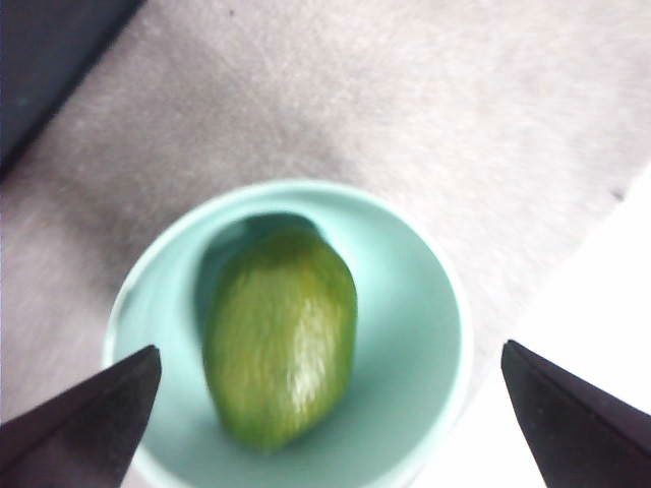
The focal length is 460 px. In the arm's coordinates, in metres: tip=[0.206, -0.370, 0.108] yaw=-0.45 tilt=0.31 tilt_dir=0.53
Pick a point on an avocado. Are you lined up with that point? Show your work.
Avocado: pixel (280, 334)
Spot straight below the gripper: (317, 318)
Gap right in the image ≈ -0.013 m
Gap up in the image ≈ -0.005 m
Image right, in the arm's axes = (cos(yaw), sin(yaw)) = (cos(-0.45), sin(-0.45)) = (0.900, -0.435)
Image up, in the arm's axes = (-sin(yaw), cos(yaw)) = (0.435, 0.900)
Move = gap right × image right + gap up × image up = -0.013 × (0.900, -0.435) + (-0.005) × (0.435, 0.900) = (-0.014, 0.001) m
Goal = tip + move = (0.206, -0.370) + (-0.014, 0.001) = (0.192, -0.369) m
Distance to move = √((-0.014)² + 0.001²) = 0.014 m
Lined up (within 0.02 m)? 0.014 < 0.02, so yes
